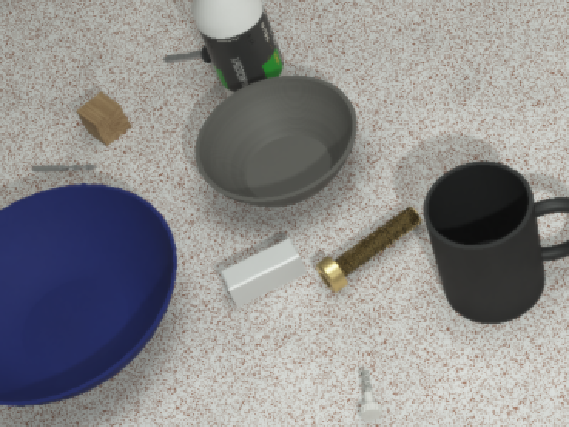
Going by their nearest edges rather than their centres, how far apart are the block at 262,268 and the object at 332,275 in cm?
about 1.1 cm

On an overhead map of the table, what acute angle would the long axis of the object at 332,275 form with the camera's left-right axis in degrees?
about 34°

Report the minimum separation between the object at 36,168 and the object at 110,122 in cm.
about 2.1 cm

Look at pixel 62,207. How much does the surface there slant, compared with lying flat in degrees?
about 59°

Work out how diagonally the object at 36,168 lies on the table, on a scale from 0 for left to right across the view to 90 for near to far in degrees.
about 10°

